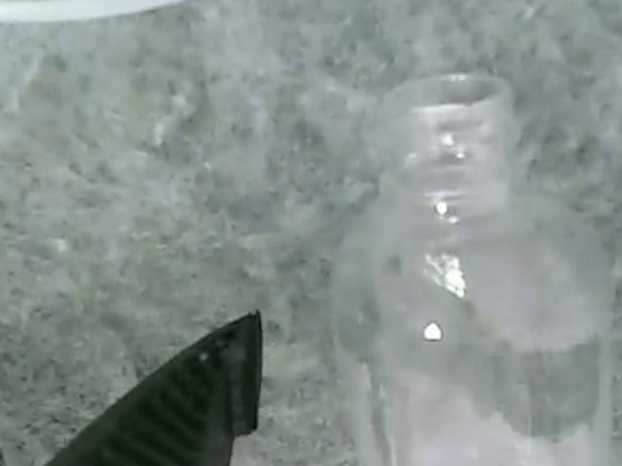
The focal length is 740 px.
The camera depth at the spot at pixel (322, 155) is 12.8 cm.
The spot at pixel (81, 137) has a depth from the camera of 12.9 cm.
From where the picture was taken, the spot at pixel (112, 355) is about 14.7 cm away.
A straight line from the spot at pixel (322, 155) to the spot at pixel (266, 327) would be 3.7 cm long.
Looking at the spot at pixel (594, 102) and the spot at pixel (397, 401), the camera sits closer to the spot at pixel (594, 102).
